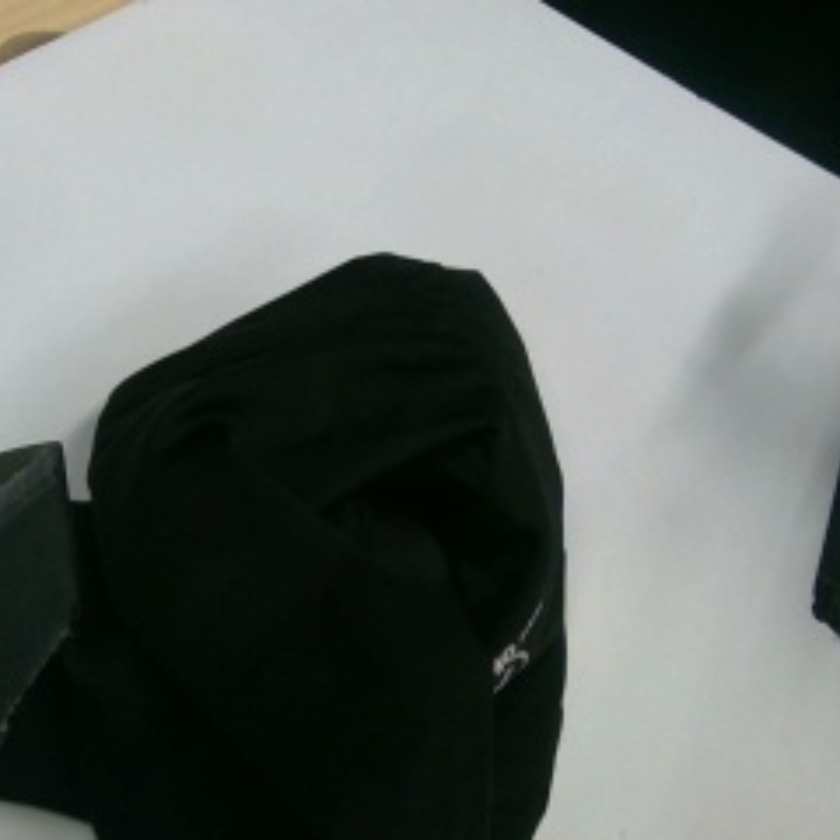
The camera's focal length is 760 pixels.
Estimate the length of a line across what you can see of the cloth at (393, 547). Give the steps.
True size ≈ 12.6 cm
Endpoints: (92, 547), (561, 547)
Apparent size = 561 − 92 = 469 px
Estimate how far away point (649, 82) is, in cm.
44.8
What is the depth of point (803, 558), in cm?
30.0
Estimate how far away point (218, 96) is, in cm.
36.2
